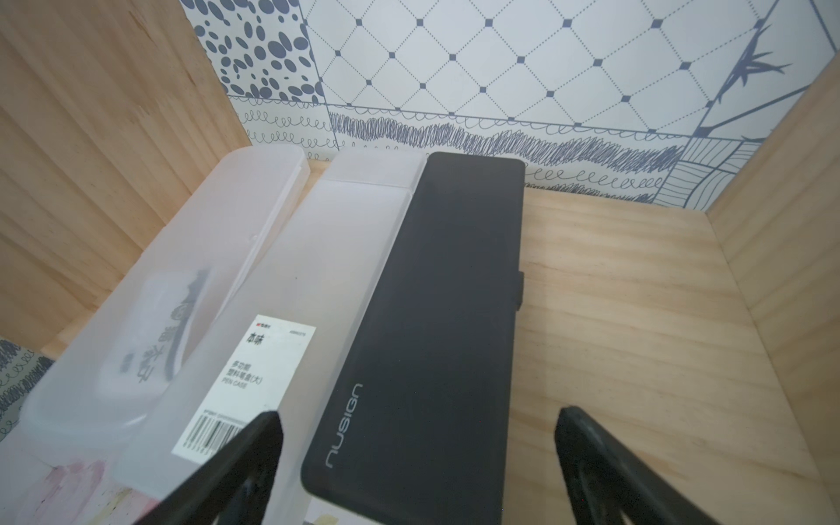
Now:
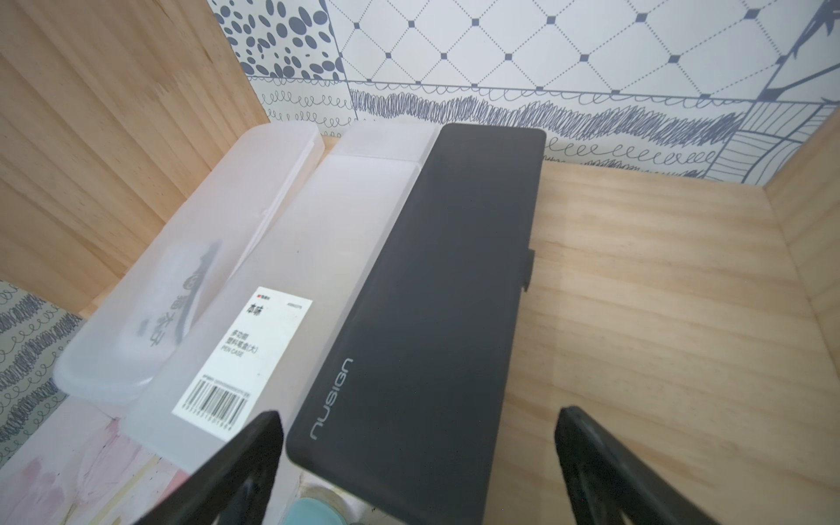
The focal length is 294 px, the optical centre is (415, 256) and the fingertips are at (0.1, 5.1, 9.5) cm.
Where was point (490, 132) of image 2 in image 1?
[475, 162]
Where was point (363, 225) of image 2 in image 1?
[361, 250]
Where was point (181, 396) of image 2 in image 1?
[182, 433]
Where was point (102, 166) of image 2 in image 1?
[75, 190]
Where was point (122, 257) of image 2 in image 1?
[93, 287]
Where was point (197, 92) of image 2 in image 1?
[180, 115]
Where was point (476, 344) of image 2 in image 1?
[480, 362]
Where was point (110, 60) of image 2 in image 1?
[89, 82]
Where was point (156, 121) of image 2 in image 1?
[135, 144]
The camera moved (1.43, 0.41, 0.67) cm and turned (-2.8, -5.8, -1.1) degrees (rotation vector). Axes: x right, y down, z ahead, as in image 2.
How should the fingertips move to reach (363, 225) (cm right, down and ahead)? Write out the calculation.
Same point in image 1: (361, 250)
Lens distortion: small
Corrected for the turn = (361, 250) rotated by (2.8, 5.8, 1.1) degrees = (391, 235)
Disparity in x = 391 - 363 = 28 px
Pixels from centre = 391 - 415 = -24 px
Depth = (focal length * move right - pixels from centre * move ahead) / disparity = (294 * 1.43 - (-24) * 0.67) / 28 = (420.42 - (-16.08)) / 28 = 436.5 / 28 = 15.6 cm
Right of the camera = (x - centre x) * depth / focal length = (363 - 415) * 15.6 / 294 = -2.8 cm
Down from the camera = (y - centre y) * depth / focal length = (225 - 256) * 15.6 / 294 = -1.6 cm
From the fingertips = (right, down, depth) - fingertips = (-2.8, -1.6, 15.6) - (0.1, 5.1, 9.5) = (-2.9, -6.7, 6.1) cm
Between the fingers? no
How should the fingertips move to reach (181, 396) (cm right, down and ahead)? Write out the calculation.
Same point in image 1: (182, 433)
Lens distortion: small
Corrected for the turn = (182, 433) rotated by (2.8, 5.8, 1.1) degrees = (229, 399)
Disparity in x = 229 - 181 = 48 px
Pixels from centre = 229 - 415 = -186 px
Depth = (focal length * move right - pixels from centre * move ahead) / disparity = (294 * 1.43 - (-186) * 0.67) / 48 = (420.42 - (-124.62)) / 48 = 545.04 / 48 = 11.4 cm
Right of the camera ≈ -9.1 cm
Down from the camera ≈ 5.1 cm
From the fingertips = (right, down, depth) - fingertips = (-9.1, 5.1, 11.4) - (0.1, 5.1, 9.5) = (-9.2, 0.0, 1.9) cm
Between the fingers? no
